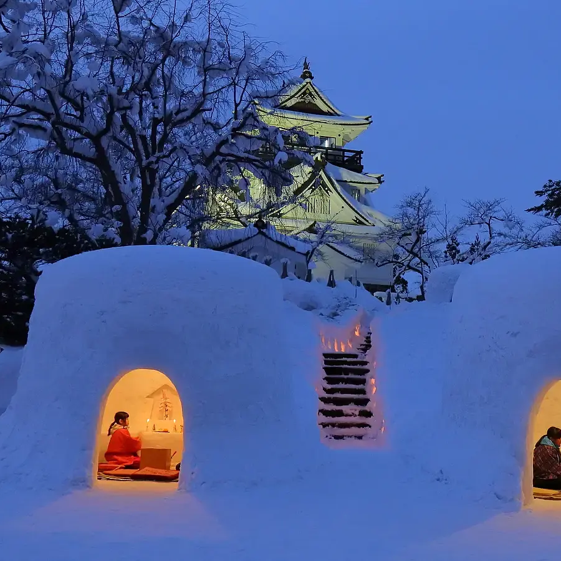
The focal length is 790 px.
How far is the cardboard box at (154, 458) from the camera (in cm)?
957.8
